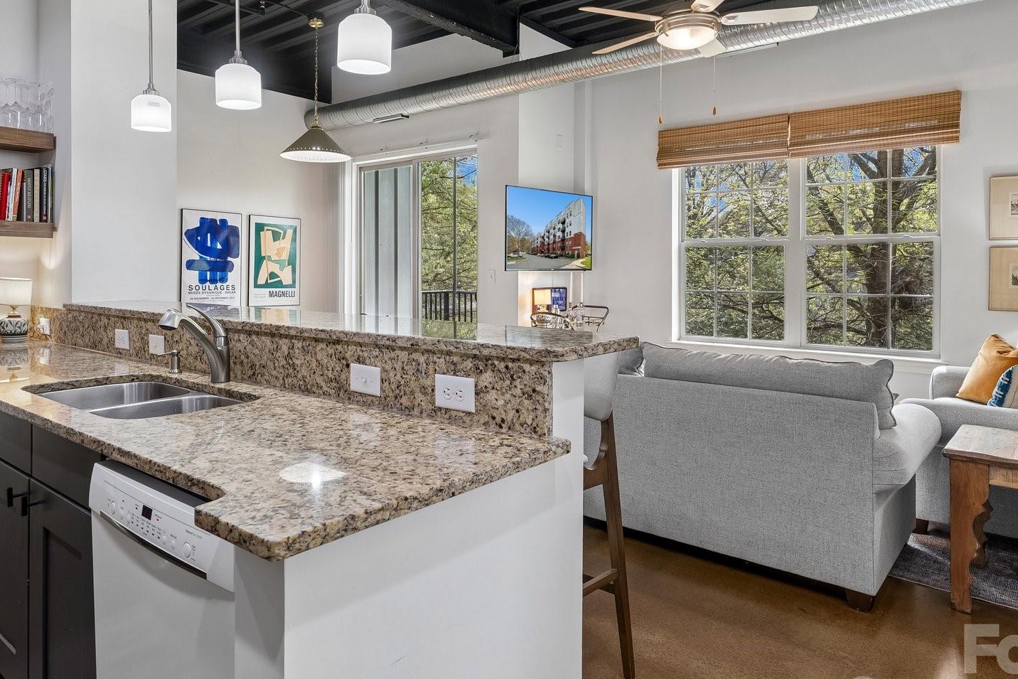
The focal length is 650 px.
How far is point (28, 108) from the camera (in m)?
3.14
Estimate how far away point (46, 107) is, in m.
3.13
